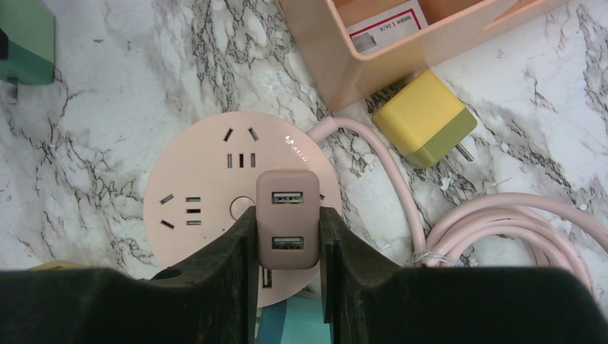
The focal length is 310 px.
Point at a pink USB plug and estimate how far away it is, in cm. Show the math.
Location: (287, 215)
Edges: (287, 170), (287, 269)
Size in pixels = 269 - 170 = 99 px
Actual size ≈ 3.9 cm
Depth = focal length × actual size / size in pixels = 310 × 3.9 / 99 = 12.2 cm
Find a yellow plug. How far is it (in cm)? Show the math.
Location: (426, 118)
Edges: (402, 154), (461, 103)
Size in pixels = √((461 - 402)² + (154 - 103)²) = 78 px
Actual size ≈ 4.4 cm
Depth = focal length × actual size / size in pixels = 310 × 4.4 / 78 = 17.5 cm
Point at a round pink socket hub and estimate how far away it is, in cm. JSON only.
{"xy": [201, 208], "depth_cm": 16.7}
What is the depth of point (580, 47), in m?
0.208
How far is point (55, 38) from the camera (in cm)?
19.5
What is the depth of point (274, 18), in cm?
20.1
